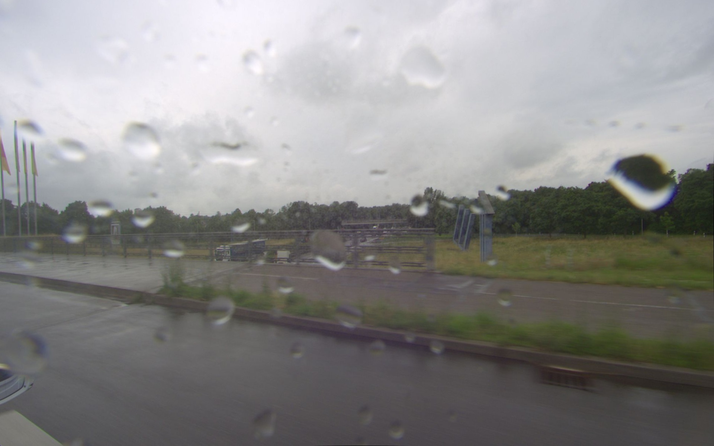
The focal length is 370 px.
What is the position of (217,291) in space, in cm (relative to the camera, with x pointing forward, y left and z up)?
(720, 275, -118)

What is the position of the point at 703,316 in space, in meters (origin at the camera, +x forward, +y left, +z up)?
(5.21, -4.93, -1.19)

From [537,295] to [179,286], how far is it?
711 cm

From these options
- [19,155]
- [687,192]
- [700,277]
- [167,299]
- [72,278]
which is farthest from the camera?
[687,192]

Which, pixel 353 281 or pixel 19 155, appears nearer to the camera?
pixel 353 281

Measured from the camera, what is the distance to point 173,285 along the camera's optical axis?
24.9ft

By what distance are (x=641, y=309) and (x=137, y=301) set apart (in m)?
9.48

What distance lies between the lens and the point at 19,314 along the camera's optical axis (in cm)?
652

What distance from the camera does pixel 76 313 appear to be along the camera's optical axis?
21.5 ft

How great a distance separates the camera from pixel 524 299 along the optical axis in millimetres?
6406

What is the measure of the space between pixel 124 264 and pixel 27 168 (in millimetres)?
75196

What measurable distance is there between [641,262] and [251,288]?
9.91 metres

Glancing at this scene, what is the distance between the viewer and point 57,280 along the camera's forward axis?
10.7m

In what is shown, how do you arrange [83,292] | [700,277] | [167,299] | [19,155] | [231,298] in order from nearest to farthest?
[231,298] → [167,299] → [700,277] → [83,292] → [19,155]

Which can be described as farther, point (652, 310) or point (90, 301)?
point (90, 301)

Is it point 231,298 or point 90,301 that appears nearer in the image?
point 231,298

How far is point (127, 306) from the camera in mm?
7046

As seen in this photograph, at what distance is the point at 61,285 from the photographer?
10333mm

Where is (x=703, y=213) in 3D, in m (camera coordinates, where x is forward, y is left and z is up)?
(63.13, -59.87, 2.66)

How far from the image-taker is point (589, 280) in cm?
756

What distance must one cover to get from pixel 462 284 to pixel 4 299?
10.1 m

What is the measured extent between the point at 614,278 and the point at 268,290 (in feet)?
23.1

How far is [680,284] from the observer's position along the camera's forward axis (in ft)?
22.8
